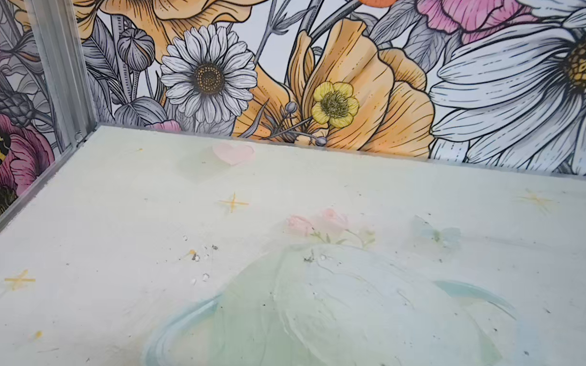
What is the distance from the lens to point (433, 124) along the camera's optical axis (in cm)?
47.2

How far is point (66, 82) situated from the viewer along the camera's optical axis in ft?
1.281

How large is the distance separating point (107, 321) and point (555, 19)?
0.504 m

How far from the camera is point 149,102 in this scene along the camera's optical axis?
0.440 m

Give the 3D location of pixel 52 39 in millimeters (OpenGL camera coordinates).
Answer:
(-298, 169, -361)

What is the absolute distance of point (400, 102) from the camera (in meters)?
0.455

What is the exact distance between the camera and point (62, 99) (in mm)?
394

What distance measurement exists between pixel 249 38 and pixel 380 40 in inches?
5.92

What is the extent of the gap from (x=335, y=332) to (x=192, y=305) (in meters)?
0.104

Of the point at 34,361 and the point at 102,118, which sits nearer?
the point at 34,361

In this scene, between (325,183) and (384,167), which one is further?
(384,167)

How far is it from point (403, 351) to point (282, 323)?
0.269ft

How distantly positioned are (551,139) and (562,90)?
0.059 meters

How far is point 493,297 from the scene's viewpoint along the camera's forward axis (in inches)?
11.44

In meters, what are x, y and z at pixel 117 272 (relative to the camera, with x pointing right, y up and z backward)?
(-0.141, -0.067, -0.233)

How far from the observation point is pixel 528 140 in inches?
19.13

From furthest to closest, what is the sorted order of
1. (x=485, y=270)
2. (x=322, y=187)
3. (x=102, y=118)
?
(x=102, y=118) > (x=322, y=187) > (x=485, y=270)

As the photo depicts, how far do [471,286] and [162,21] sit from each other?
16.24 inches

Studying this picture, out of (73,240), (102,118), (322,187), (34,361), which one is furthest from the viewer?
(102,118)

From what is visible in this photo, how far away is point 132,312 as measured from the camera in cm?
21.0

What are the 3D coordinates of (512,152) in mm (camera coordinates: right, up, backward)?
(270, 33, -496)

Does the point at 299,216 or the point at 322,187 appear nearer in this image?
the point at 299,216

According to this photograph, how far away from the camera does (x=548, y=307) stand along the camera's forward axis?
0.294 meters
